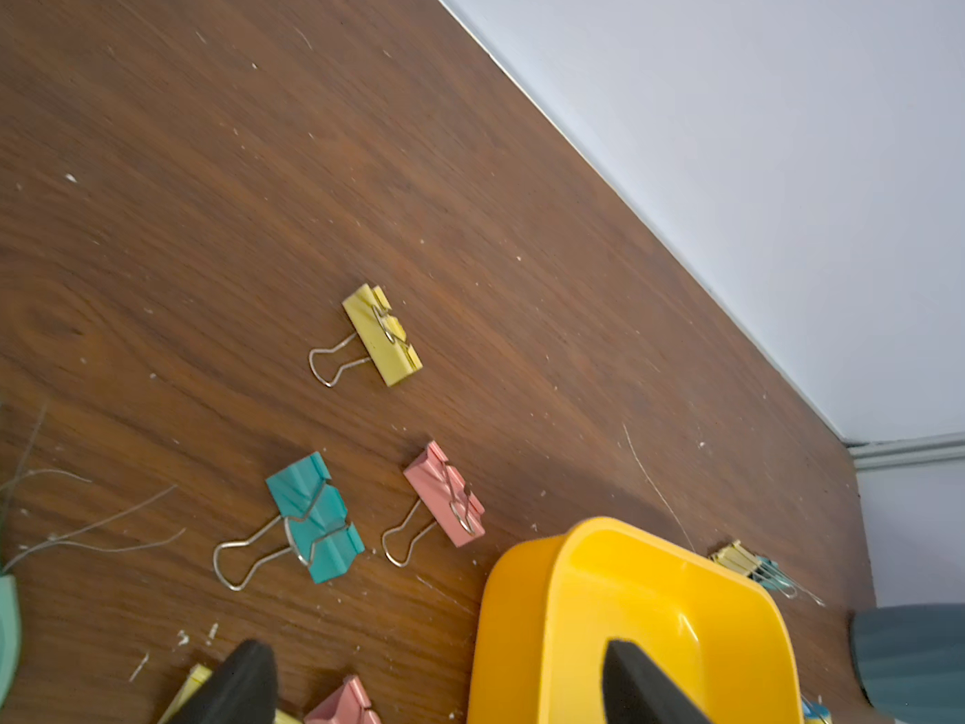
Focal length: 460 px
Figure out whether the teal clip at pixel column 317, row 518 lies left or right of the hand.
left

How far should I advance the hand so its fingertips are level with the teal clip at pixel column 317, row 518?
10.0 cm

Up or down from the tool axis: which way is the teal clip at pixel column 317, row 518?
down

